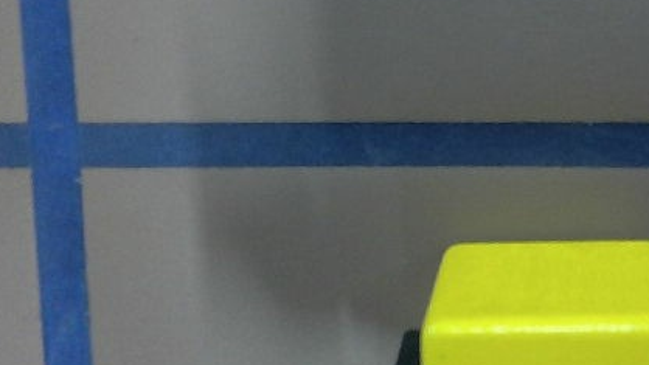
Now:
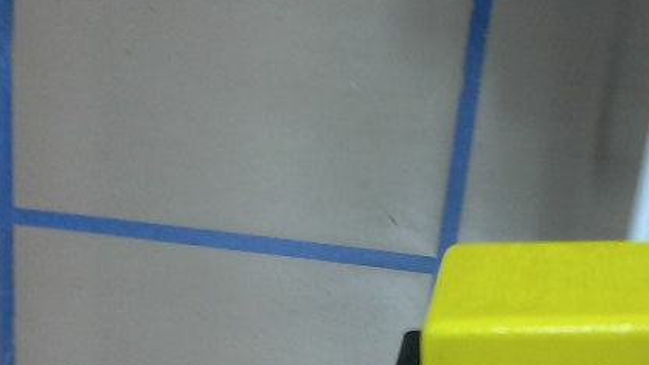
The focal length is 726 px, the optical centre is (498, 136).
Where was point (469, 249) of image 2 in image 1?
moved
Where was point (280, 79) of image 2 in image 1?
out of view
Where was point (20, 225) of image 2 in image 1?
out of view
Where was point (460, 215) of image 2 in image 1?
out of view
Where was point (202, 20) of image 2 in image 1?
out of view
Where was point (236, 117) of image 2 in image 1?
out of view
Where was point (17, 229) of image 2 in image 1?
out of view
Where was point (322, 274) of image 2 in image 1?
out of view
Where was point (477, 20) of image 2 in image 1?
out of view
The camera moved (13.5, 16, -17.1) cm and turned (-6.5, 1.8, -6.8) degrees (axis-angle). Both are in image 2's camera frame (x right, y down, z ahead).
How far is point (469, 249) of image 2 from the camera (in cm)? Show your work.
In image 1: it moved, so can't triangulate
Estimated depth: about 15.5 cm
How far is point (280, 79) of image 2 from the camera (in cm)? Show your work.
In image 1: out of view, so can't triangulate
Estimated depth: about 37.4 cm
